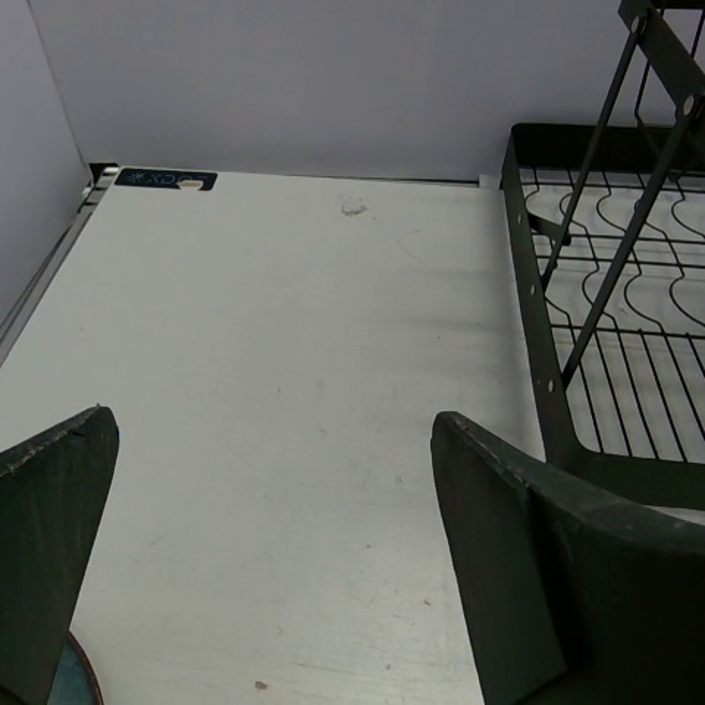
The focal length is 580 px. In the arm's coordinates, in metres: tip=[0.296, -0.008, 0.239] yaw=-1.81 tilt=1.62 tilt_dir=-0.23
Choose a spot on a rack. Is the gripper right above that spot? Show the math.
Rack: at (641, 223)
Spot straight below the gripper: (283, 663)
Error right in the image ≈ 0.181 m
Error up in the image ≈ 0.158 m
Image right, in the arm's axes = (cos(yaw), sin(yaw)) = (cos(-1.81), sin(-1.81)) = (-0.237, -0.972)
Image up, in the arm's axes = (-sin(yaw), cos(yaw)) = (0.972, -0.237)
Move = error right * image right + error up * image up = 0.181 * (-0.237, -0.972) + 0.158 * (0.972, -0.237) = (0.111, -0.213) m
Goal = tip + move = (0.296, -0.008) + (0.111, -0.213) = (0.407, -0.221) m
Length of the move = sqrt(0.111^2 + (-0.213)^2) = 0.240 m
Lined up (within 0.02 m)? 0.240 >= 0.02, so no
